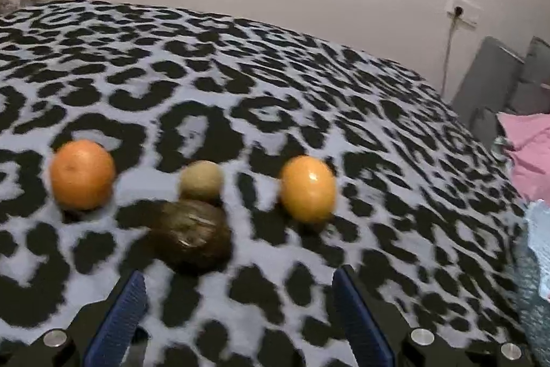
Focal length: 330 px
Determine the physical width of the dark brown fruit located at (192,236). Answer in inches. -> 1.7 in
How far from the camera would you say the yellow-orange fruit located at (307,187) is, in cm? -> 19.7 cm
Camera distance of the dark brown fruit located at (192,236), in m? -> 0.163 m
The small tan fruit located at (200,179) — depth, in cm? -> 19.3 cm
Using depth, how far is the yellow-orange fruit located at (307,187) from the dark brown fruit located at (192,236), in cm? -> 7.8 cm
